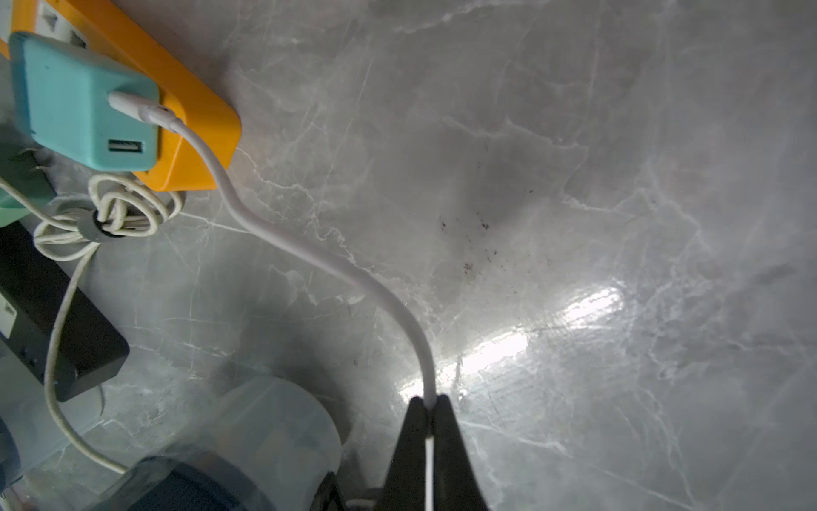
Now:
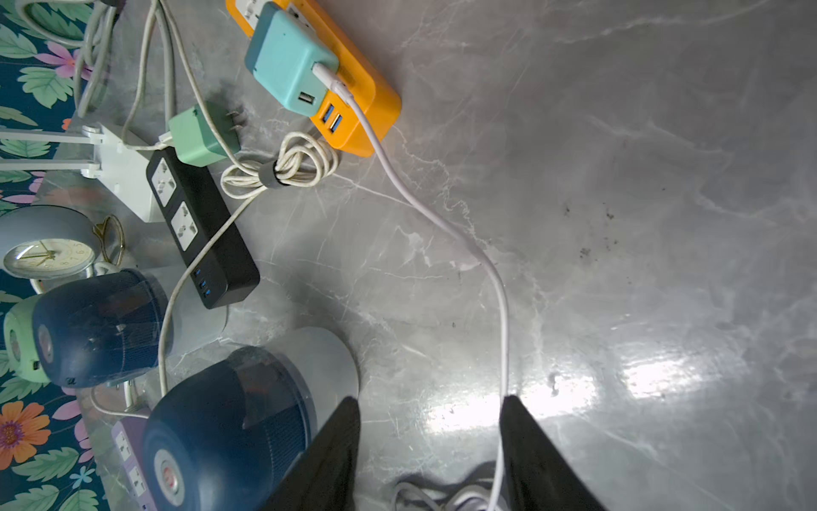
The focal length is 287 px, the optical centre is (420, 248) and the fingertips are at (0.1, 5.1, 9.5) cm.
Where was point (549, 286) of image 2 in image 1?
[441, 307]
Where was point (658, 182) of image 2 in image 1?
[524, 184]
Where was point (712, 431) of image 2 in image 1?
[606, 419]
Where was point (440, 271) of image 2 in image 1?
[328, 309]
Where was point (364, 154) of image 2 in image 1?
[208, 188]
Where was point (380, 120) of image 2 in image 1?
[219, 143]
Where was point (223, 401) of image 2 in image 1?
out of view
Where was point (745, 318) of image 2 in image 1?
[619, 310]
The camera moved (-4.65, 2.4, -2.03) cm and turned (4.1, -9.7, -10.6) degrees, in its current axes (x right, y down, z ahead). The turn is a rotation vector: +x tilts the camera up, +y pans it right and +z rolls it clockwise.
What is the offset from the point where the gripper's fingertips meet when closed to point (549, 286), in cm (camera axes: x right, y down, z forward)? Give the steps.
Same point in image 1: (441, 307)
Lens distortion: small
Without the rotation = (441, 307) rotated by (-4.1, 9.7, 10.6) degrees = (478, 338)
Parallax in x = 478 − 549 = -71 px
Pixels from centre = 478 − 420 = 58 px
Depth = (focal length × move right − pixels from centre × move ahead) ÷ parallax = (287 × (-4.65) − 58 × (-2.03)) ÷ (-71) = (-1334.55 − (-117.74)) ÷ (-71) = -1216.81 ÷ (-71) = 17.1 cm
Right of the camera ≈ 7.6 cm
Down from the camera ≈ 2.1 cm
Offset = (right, down, depth) − fingertips = (7.6, 2.1, 17.1) − (0.1, 5.1, 9.5) = (7.5, -3.0, 7.6) cm
Is that point where the fingertips would close? no
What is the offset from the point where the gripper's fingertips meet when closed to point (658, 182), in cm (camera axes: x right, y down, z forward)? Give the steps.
Same point in image 1: (524, 184)
Lens distortion: small
Without the rotation = (524, 184) rotated by (-4.1, 9.7, 10.6) degrees = (591, 227)
Parallax in x = 591 − 658 = -67 px
Pixels from centre = 591 − 420 = 171 px
Depth = (focal length × move right − pixels from centre × move ahead) ÷ parallax = (287 × (-4.65) − 171 × (-2.03)) ÷ (-67) = (-1334.55 − (-347.13)) ÷ (-67) = -987.42 ÷ (-67) = 14.7 cm
Right of the camera ≈ 12.1 cm
Down from the camera ≈ -3.1 cm
Offset = (right, down, depth) − fingertips = (12.1, -3.1, 14.7) − (0.1, 5.1, 9.5) = (12.0, -8.2, 5.2) cm
Is that point where the fingertips would close? no
